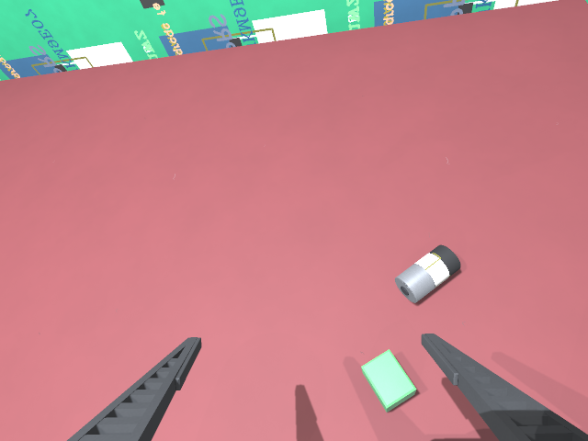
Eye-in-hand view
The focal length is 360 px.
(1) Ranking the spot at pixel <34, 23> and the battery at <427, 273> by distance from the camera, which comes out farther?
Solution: the spot at pixel <34, 23>
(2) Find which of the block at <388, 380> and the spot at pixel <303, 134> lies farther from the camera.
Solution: the spot at pixel <303, 134>
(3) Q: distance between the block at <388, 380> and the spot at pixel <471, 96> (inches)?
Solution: 13.8 inches
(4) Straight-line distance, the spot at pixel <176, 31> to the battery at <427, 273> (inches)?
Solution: 22.2 inches
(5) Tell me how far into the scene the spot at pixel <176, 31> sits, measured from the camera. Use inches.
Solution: 23.8 inches
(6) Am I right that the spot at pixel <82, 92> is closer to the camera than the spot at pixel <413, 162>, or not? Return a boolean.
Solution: false
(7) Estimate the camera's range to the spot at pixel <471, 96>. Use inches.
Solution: 17.1 inches
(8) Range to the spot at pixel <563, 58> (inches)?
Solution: 17.3 inches
